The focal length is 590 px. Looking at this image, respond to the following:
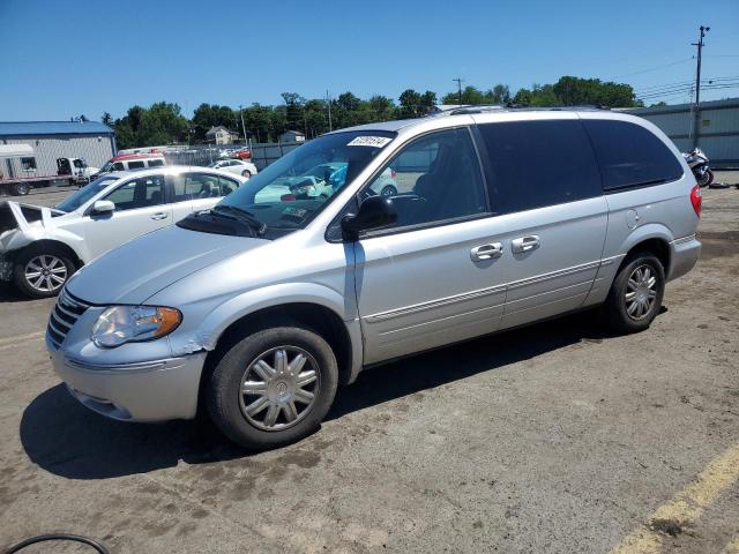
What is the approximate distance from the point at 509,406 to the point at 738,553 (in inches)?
61.7

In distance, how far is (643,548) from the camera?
2.48m

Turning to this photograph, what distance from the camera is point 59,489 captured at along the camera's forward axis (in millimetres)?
3143

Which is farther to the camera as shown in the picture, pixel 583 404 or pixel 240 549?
pixel 583 404

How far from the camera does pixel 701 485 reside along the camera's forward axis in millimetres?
2896

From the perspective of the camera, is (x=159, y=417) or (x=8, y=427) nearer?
(x=159, y=417)

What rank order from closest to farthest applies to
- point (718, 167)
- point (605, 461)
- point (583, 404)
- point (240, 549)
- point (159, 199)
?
1. point (240, 549)
2. point (605, 461)
3. point (583, 404)
4. point (159, 199)
5. point (718, 167)

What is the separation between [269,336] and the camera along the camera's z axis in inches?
128

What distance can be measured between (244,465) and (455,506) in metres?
1.21

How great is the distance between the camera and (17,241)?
7.48 meters

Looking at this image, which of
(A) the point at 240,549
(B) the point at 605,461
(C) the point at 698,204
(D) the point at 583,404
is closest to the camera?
(A) the point at 240,549

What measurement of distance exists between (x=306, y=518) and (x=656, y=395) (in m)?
2.50

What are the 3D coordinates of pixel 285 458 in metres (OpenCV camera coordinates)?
(-0.48, 1.04, 3.34)

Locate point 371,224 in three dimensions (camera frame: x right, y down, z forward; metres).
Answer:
(0.01, -0.31, 3.43)

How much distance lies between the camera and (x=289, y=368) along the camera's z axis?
3.36m

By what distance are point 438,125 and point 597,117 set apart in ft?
5.42

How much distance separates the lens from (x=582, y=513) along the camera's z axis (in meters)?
2.73

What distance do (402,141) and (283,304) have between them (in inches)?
52.9

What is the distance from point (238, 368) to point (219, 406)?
0.75 ft

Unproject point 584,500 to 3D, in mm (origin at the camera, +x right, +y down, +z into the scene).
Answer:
(1037, 1076, 2822)

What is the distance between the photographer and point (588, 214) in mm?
4406

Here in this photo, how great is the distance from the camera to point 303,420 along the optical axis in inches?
137

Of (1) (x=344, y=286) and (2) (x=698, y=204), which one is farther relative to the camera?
(2) (x=698, y=204)
